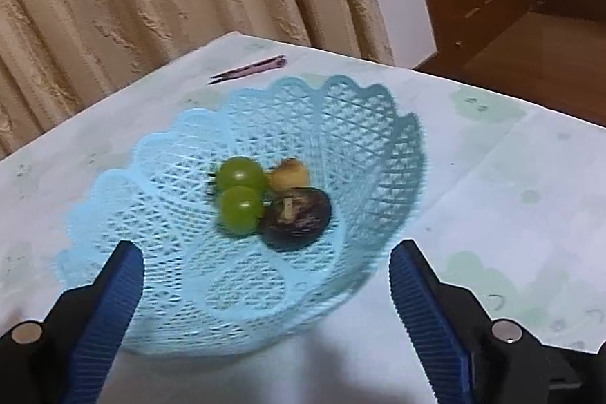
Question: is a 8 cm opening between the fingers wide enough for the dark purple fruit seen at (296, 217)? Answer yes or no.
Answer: Yes.

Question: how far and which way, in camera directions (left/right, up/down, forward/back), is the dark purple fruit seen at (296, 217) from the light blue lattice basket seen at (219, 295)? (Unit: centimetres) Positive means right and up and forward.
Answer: (4.2, 4.6, -0.1)

